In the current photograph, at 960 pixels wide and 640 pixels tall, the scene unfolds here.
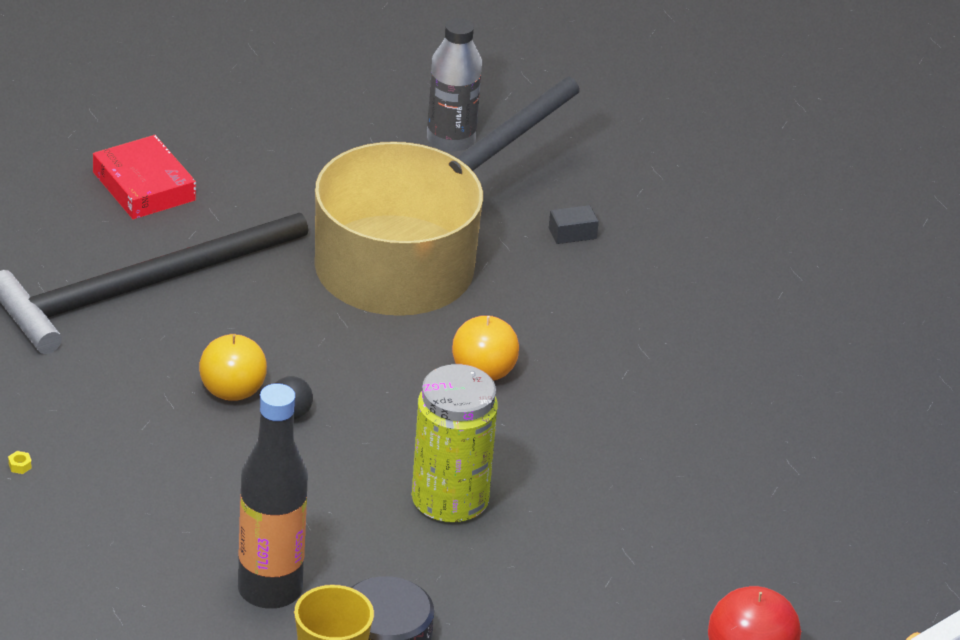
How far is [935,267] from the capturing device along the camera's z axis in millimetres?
3674

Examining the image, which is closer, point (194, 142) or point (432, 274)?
point (432, 274)

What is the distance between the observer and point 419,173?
3.640m

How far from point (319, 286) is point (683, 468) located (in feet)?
1.450

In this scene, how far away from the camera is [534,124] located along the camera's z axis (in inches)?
143.87

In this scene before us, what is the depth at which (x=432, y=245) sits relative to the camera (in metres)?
3.502

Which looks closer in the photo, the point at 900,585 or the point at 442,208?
the point at 900,585

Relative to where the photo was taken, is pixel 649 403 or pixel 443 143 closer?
pixel 649 403

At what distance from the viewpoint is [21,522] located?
3277mm

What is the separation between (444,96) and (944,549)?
0.775 meters

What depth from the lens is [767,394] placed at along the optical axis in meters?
3.494

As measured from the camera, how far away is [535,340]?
353.6cm

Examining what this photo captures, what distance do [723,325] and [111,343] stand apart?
0.621 metres

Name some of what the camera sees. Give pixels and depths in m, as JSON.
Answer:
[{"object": "jar", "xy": [454, 443], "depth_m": 3.246}]

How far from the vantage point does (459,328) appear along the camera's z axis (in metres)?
3.472

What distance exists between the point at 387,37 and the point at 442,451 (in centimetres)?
81.4

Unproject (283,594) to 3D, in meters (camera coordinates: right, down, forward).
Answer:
(-0.179, 0.251, 3.201)

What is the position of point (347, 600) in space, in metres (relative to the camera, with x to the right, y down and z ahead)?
(-0.118, 0.249, 3.111)
